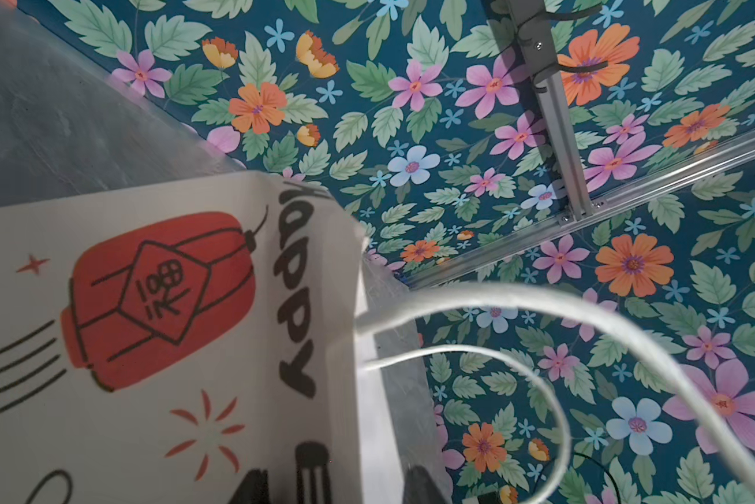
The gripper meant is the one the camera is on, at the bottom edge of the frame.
To aim the arm at the paper bag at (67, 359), jog it 78 millimetres to the left and 15 millimetres up.
The gripper's remaining advance to be level with the paper bag is 30 millimetres.
